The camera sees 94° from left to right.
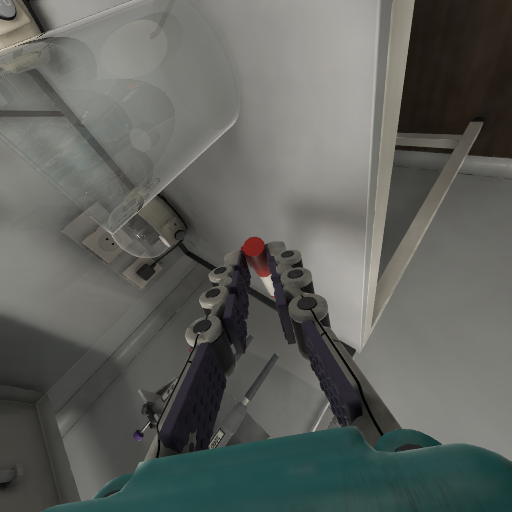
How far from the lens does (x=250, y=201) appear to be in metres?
0.288

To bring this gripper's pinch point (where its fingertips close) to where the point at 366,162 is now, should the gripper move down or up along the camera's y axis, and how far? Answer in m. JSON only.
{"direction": "up", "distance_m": 0.072}

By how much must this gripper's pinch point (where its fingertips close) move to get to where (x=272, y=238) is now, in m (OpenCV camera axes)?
(0.021, -0.035, 0.176)

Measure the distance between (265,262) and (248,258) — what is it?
1.3 cm

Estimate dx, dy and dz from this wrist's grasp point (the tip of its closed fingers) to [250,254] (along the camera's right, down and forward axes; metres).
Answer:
(-0.005, -0.012, -0.003)

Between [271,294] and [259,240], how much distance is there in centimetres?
12.1

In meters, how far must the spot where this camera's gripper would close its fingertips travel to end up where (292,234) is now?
0.146

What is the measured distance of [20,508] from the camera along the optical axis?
0.406 m

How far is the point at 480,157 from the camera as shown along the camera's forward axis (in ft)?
2.593

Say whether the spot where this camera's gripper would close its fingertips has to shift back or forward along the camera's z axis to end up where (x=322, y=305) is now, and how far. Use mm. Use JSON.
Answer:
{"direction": "back", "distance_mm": 62}

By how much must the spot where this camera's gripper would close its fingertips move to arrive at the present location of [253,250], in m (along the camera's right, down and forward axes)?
(-0.003, -0.014, -0.003)

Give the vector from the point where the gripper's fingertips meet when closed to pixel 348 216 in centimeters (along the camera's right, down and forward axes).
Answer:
(7.8, -4.5, 5.3)

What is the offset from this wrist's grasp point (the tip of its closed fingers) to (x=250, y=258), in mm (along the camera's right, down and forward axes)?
(-5, -9, 1)

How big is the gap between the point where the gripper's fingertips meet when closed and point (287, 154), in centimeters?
10.7

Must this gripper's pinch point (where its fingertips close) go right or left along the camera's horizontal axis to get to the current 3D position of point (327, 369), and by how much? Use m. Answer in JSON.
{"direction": "right", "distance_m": 0.018}

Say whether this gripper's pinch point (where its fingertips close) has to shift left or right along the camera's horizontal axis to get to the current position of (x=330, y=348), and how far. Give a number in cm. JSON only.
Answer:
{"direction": "right", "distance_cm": 2.1}

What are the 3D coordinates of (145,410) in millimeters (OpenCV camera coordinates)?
(-186, 260, 396)

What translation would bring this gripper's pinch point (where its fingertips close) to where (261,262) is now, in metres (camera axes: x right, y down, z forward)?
(0.002, -0.007, 0.008)

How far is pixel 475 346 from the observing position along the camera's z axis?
52.2cm
